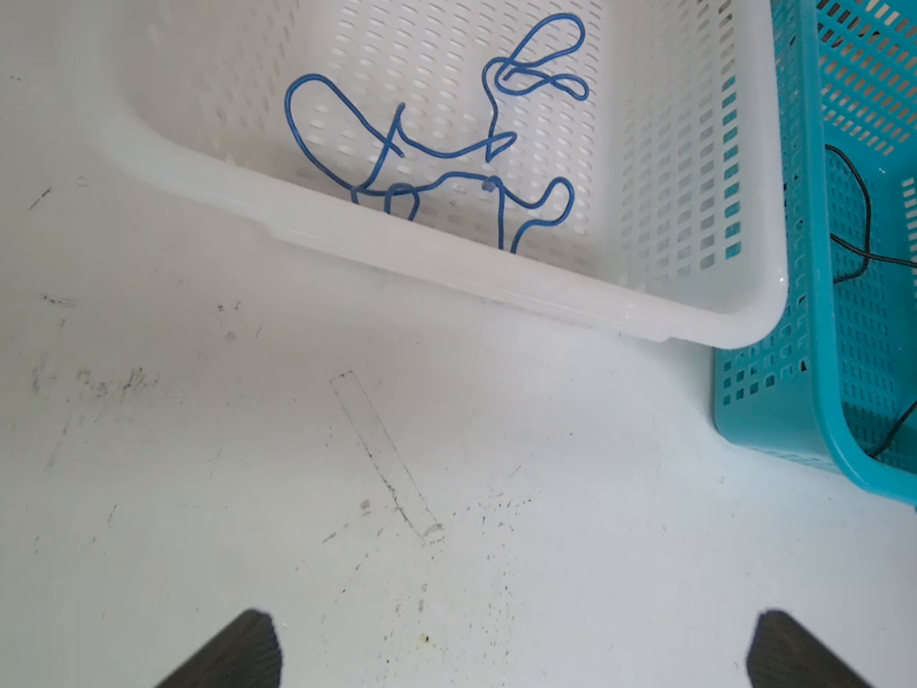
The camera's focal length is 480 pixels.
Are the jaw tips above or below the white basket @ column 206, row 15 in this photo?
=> below
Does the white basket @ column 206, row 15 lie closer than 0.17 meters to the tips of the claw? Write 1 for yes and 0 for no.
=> 0
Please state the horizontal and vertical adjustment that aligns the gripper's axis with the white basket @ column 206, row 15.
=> 0.115 meters left; 0.115 meters up
